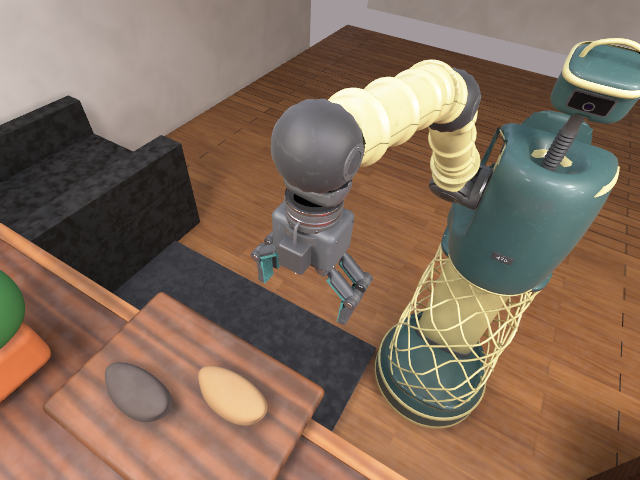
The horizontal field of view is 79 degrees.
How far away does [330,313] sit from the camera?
7.927ft

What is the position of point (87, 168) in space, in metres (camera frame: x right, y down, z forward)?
(-1.550, -0.477, 2.597)

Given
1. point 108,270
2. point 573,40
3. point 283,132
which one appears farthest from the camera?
point 573,40

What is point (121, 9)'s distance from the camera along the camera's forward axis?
2810 mm

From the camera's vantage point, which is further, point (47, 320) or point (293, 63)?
point (293, 63)

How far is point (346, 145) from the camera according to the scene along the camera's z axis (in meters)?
0.34

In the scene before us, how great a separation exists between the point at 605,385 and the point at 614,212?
66.18 inches

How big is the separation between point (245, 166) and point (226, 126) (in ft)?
2.24

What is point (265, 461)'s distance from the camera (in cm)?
78.8

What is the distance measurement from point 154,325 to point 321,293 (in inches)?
62.96

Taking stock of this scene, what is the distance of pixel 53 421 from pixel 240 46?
13.146ft

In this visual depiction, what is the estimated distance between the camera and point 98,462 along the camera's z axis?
80.4 cm

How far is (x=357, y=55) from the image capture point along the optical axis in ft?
16.82

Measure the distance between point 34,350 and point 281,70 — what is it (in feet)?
14.66

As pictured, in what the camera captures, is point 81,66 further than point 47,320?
Yes

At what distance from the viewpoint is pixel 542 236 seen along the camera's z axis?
1.06 meters

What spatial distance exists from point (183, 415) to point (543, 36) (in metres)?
6.65

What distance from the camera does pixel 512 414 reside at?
2.05 metres

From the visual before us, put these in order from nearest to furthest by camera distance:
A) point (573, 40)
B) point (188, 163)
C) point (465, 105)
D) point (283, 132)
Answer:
point (283, 132), point (465, 105), point (188, 163), point (573, 40)

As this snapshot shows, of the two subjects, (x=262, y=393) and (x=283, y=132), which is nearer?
(x=283, y=132)

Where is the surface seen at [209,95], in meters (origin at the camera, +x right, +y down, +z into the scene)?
(-1.117, -1.461, 3.940)

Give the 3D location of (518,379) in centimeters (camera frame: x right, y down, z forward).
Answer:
(111.3, 78.2, 218.5)

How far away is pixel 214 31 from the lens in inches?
144.00
